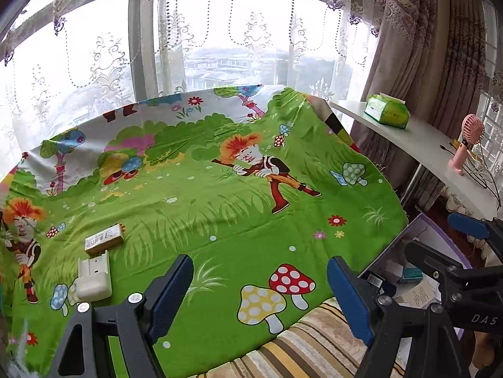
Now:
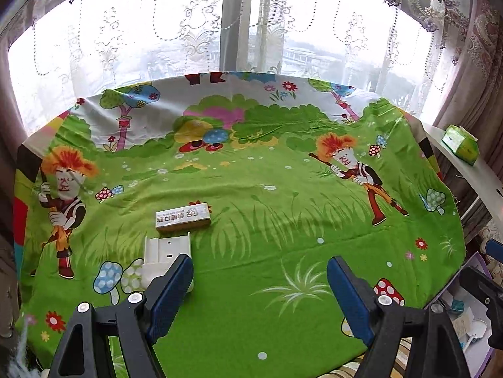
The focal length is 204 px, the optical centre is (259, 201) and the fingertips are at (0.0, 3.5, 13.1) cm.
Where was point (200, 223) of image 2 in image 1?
[114, 241]
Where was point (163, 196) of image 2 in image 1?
[92, 225]
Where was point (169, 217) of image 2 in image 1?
[93, 241]
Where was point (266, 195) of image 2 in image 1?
[167, 207]
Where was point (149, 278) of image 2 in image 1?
[80, 291]
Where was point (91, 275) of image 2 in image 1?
[48, 297]
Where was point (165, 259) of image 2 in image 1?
[93, 274]
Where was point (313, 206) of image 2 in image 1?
[208, 209]
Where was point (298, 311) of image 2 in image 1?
[192, 304]
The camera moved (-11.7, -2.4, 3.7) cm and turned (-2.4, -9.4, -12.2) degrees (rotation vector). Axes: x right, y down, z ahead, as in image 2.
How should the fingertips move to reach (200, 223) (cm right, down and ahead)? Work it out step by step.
Same point in image 1: (114, 241)
Lens distortion: too large to triangulate
Depth ≈ 27.6 cm
Right of the camera ≈ -8.2 cm
Down from the camera ≈ 3.0 cm
From the fingertips = (right, down, depth) - fingertips = (-8.2, 3.0, 27.6) - (0.0, 3.5, 13.1) = (-8.2, -0.5, 14.5) cm
If I closed now, would that point be between the fingertips? no
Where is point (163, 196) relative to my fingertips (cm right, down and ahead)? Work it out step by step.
Same point in image 1: (92, 225)
Lens distortion: too large to triangulate
Depth ≈ 31.4 cm
Right of the camera ≈ -16.0 cm
Down from the camera ≈ -0.9 cm
From the fingertips = (right, down, depth) - fingertips = (-16.0, -0.9, 31.4) - (0.0, 3.5, 13.1) = (-16.0, -4.4, 18.3) cm
If I closed now, would that point be between the fingertips? no
